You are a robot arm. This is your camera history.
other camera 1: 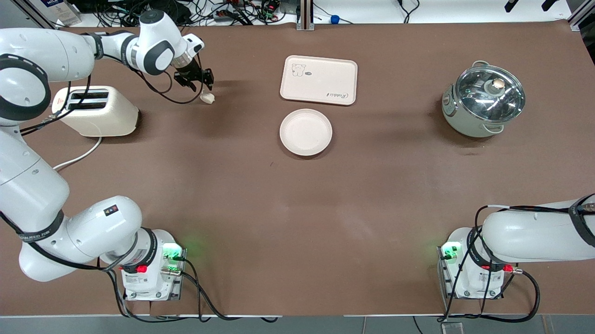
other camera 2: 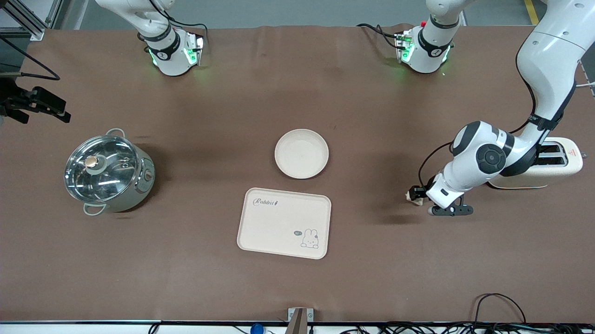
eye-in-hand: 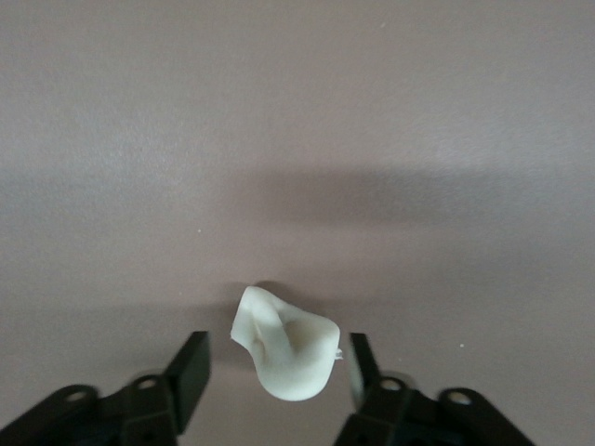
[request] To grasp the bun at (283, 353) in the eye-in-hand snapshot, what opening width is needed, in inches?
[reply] 2.2
